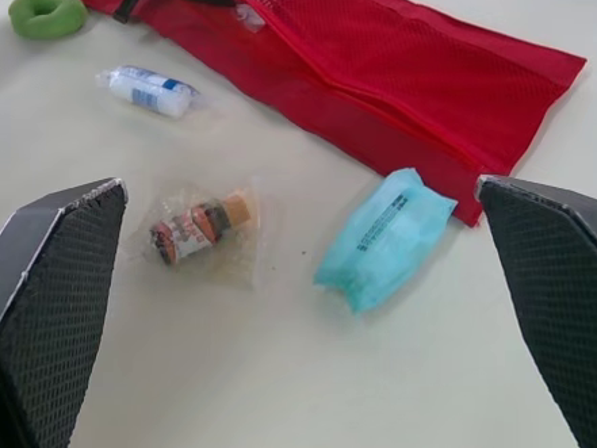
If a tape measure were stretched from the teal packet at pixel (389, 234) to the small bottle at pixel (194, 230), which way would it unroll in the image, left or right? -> left
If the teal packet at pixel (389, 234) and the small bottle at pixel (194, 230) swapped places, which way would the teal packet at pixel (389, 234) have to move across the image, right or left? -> left
